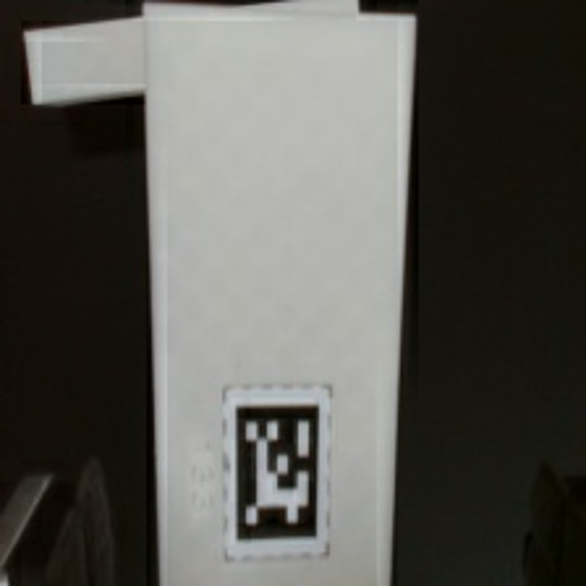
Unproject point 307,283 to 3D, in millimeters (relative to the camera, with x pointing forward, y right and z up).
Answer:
(92, 2, 1)

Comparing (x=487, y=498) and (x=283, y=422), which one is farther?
(x=487, y=498)

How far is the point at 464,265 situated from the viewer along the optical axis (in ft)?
0.878

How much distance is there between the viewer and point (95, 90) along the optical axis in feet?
0.705

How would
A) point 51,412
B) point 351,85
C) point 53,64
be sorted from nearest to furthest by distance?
point 351,85, point 53,64, point 51,412

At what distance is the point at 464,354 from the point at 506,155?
0.249ft

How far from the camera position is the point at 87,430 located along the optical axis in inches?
10.50

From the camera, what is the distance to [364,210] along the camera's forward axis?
0.091 m

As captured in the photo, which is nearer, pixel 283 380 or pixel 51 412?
pixel 283 380

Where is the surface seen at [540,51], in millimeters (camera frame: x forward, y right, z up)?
(254, 149, 82)

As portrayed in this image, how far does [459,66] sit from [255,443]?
8.37 inches

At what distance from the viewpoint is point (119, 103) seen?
244mm

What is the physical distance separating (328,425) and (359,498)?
0.52 inches

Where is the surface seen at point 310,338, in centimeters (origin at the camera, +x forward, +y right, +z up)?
(9.3, 0.3, -0.6)

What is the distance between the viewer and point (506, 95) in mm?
256

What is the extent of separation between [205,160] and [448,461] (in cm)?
24.5

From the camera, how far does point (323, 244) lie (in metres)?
0.091

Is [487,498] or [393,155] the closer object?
[393,155]

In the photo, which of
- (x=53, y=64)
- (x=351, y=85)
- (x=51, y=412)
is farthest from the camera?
(x=51, y=412)

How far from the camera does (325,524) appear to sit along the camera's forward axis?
99mm

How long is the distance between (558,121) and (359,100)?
0.231 metres

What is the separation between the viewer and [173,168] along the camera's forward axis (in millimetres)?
89

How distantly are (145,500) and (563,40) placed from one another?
312 mm
